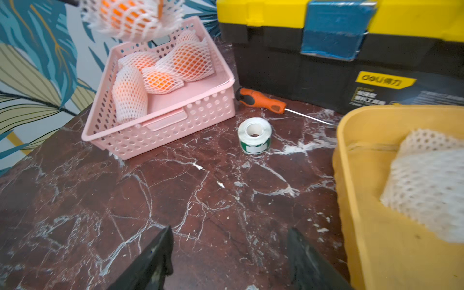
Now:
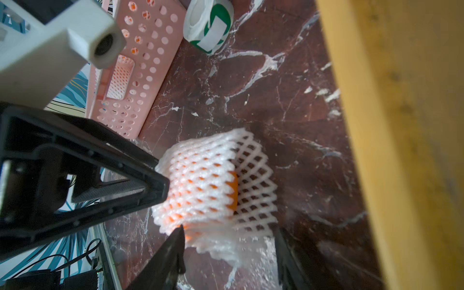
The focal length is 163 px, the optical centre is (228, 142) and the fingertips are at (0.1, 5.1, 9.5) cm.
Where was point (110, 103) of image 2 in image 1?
[141, 128]
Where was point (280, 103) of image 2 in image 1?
[293, 217]
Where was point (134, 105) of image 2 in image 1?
[155, 138]
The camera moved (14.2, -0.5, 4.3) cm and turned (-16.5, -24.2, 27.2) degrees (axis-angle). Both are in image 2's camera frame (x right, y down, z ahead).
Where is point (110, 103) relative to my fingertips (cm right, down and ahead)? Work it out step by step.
Same point in image 1: (141, 128)
Lens distortion: small
Corrected for the turn = (141, 128) rotated by (16.5, 24.2, -27.2) degrees = (206, 108)
Parallax in x = 206 - 110 = 96 px
Pixels from centre = 206 - 228 = -22 px
Depth = (focal length × move right - pixels from centre × move ahead) / parallax = (163 × 14.2 - (-22) × 4.3) / 96 = (2314.6 - (-94.6)) / 96 = 2409.2 / 96 = 25.1 cm
Right of the camera ≈ -18.2 cm
Down from the camera ≈ -5.7 cm
From the fingertips = (right, down, depth) - fingertips = (-18.2, -5.7, 25.1) - (0.1, 5.1, 9.5) = (-18.3, -10.8, 15.6) cm
Between the fingers? no
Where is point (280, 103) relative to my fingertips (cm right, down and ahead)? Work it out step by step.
Same point in image 1: (293, 217)
Lens distortion: small
Corrected for the turn = (293, 217) rotated by (16.5, 24.2, -27.2) degrees = (413, 117)
Parallax in x = 413 - 280 = 133 px
Pixels from centre = 413 - 228 = 185 px
Depth = (focal length × move right - pixels from centre × move ahead) / parallax = (163 × 14.2 - 185 × 4.3) / 133 = (2314.6 - 795.5) / 133 = 1519.1 / 133 = 11.4 cm
Right of the camera = (x - centre x) × depth / focal length = (280 - 228) × 11.4 / 163 = 3.6 cm
Down from the camera = (y - centre y) × depth / focal length = (103 - 142) × 11.4 / 163 = -2.7 cm
From the fingertips = (right, down, depth) - fingertips = (3.6, -2.7, 11.4) - (0.1, 5.1, 9.5) = (3.5, -7.8, 1.9) cm
Between the fingers? no
